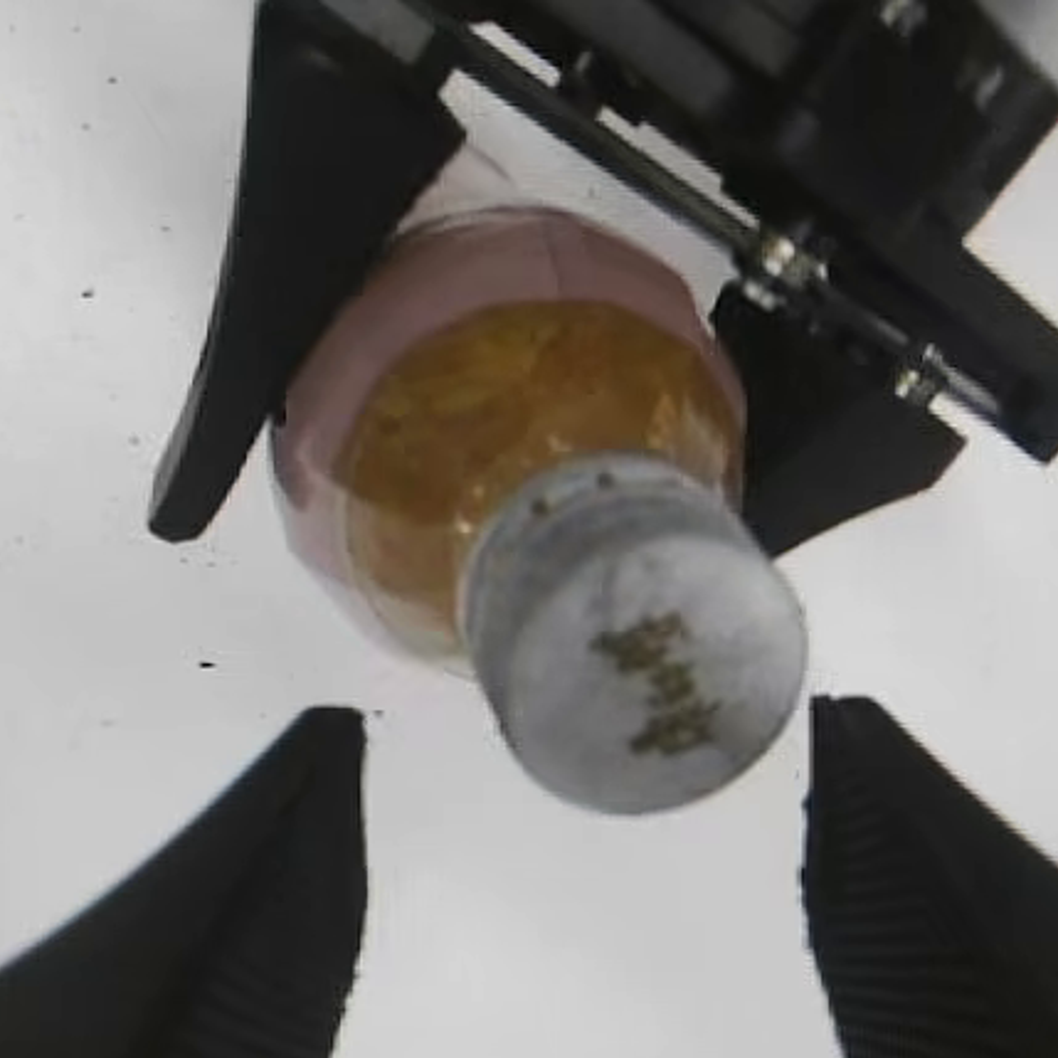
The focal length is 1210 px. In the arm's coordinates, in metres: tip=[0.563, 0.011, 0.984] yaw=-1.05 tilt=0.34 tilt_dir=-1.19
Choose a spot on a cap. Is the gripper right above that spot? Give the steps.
Cap: pixel (639, 649)
Where the gripper would land: (299, 282)
Error right in the picture ~ 0.000 m
Error up in the picture ~ 0.026 m (measured parallel to the ground, though from here the point appears below the landing spot)
Picture right, in the arm's axes = (cos(yaw), sin(yaw)) = (cos(-1.05), sin(-1.05)) = (0.498, -0.867)
Picture up, in the arm's axes = (-sin(yaw), cos(yaw)) = (0.867, 0.498)
Move = error right * picture right + error up * picture up = 0.000 * (0.498, -0.867) + 0.026 * (0.867, 0.498) = (0.023, 0.013) m
New position = tip + move = (0.563, 0.011) + (0.023, 0.013) = (0.586, 0.024) m
Distance to move = sqrt(0.023**2 + 0.013**2) = 0.026 m
Lined up (within 0.02 m)? 0.026 >= 0.02, so no
